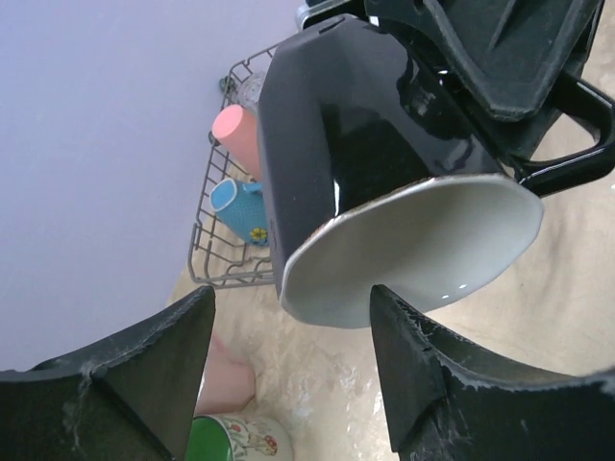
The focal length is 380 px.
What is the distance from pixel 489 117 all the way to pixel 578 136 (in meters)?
0.384

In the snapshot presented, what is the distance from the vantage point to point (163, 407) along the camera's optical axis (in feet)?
0.318

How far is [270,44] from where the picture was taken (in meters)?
0.773

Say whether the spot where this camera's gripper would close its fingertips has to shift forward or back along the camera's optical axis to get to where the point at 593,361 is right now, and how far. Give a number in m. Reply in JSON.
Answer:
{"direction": "forward", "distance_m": 0.193}

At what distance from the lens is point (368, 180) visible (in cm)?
10.3

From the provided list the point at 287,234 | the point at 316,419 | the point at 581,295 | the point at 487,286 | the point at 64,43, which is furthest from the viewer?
the point at 64,43

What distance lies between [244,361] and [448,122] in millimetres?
504

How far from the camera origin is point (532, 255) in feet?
1.316

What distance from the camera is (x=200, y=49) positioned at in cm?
65.6

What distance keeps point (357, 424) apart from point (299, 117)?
0.400m

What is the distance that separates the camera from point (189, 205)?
0.697m

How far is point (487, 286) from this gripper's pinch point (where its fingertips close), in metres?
0.335

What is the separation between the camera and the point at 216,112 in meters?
0.705

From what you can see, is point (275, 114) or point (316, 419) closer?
point (275, 114)

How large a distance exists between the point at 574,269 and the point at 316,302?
35.6cm

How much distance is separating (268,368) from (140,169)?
38.1 cm

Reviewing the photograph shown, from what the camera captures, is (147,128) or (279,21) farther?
(279,21)

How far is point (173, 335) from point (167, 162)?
60.6 centimetres

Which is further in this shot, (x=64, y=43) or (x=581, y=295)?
(x=64, y=43)

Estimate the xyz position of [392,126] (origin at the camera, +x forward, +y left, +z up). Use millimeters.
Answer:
(111, -24, 32)

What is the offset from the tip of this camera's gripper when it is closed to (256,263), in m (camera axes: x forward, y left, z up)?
(0.455, 0.082, -0.023)

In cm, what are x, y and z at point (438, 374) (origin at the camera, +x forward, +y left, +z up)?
(7.2, -2.5, -2.7)

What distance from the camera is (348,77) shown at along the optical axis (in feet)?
0.420

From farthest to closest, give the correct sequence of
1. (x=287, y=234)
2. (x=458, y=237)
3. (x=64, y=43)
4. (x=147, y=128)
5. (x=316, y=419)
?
1. (x=147, y=128)
2. (x=64, y=43)
3. (x=316, y=419)
4. (x=458, y=237)
5. (x=287, y=234)

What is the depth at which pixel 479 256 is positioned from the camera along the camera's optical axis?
137 mm

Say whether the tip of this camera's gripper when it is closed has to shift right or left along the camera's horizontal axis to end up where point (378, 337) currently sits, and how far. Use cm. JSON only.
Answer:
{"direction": "right", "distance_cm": 3.1}

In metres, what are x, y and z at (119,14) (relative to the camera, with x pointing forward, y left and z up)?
(0.548, 0.286, 0.325)
